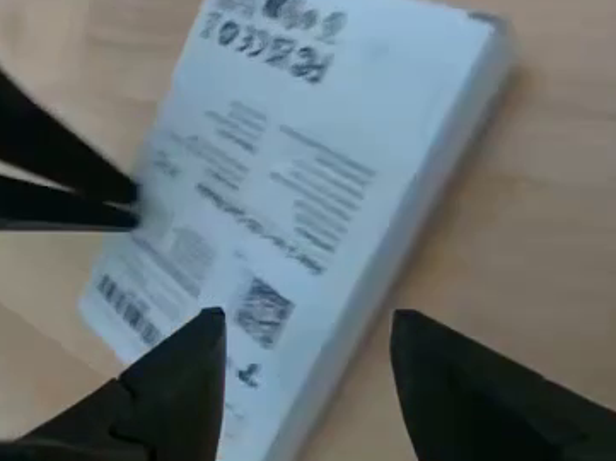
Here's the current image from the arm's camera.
**How far must I translate sideways so my jaws align with the white box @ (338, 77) (cm)? Leave out the unit. Positive means left.**
-0.9

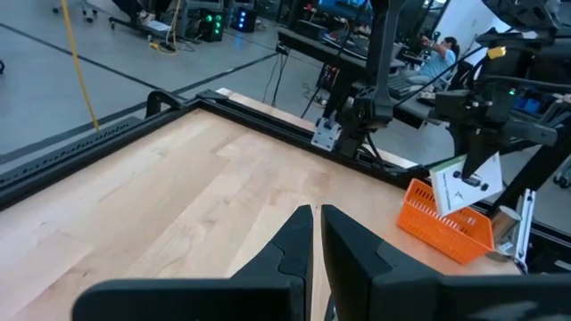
**How far must I translate sideways so my jaws align with the orange bin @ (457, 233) (cm)? Leave out the unit. Use signs: + is left.**
-25.9

